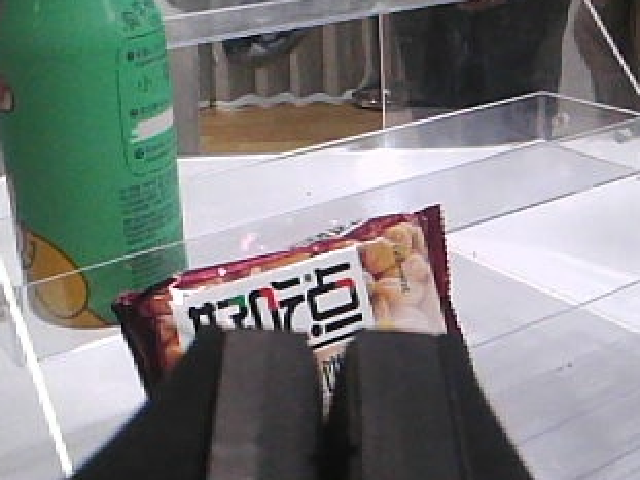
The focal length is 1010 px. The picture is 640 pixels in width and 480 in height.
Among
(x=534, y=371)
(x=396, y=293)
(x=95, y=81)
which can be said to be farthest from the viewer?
(x=534, y=371)

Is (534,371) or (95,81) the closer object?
(95,81)

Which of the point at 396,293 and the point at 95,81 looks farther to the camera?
the point at 396,293

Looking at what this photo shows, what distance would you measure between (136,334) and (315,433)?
26.9 centimetres

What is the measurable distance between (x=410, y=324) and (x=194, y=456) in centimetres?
32.2

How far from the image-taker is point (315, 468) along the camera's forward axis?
9.2 cm

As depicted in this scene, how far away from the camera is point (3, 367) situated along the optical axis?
1.929 ft

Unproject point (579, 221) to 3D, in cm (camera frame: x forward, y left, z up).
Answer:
(74.9, -19.3, 1.4)

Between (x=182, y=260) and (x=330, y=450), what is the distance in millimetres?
299

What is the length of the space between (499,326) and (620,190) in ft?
0.859

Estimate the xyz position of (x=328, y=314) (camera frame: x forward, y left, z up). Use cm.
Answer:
(38.7, -0.3, -2.8)

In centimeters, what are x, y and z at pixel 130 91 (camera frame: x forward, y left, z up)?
(36.7, 6.9, 5.4)

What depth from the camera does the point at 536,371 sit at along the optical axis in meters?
0.545

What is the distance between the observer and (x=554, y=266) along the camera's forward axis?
673mm

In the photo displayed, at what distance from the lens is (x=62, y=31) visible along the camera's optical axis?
13.89 inches

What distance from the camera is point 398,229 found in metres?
0.408

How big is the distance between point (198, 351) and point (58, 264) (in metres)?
0.287

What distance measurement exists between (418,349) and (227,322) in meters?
0.258

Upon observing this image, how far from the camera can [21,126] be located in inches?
14.53

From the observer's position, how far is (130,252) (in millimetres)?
386

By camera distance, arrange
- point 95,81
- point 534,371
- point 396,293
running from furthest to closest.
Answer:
point 534,371
point 396,293
point 95,81

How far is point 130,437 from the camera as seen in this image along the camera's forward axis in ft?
0.299
